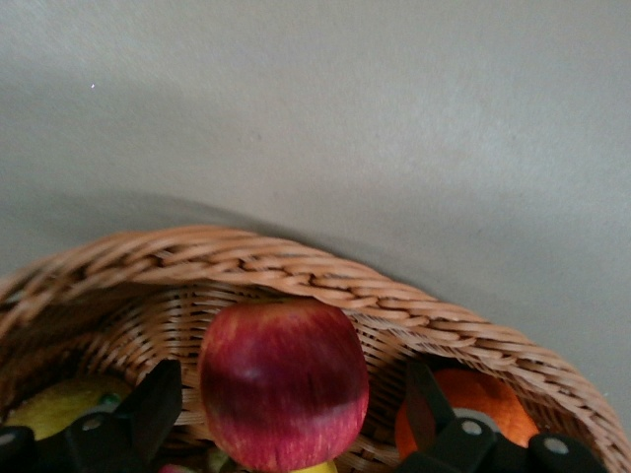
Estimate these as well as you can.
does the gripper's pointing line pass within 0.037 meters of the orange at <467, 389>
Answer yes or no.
no
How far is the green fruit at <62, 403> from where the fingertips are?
9.5 centimeters
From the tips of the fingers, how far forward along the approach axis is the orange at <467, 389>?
2.0 centimeters
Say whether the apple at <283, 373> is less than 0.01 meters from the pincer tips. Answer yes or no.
no
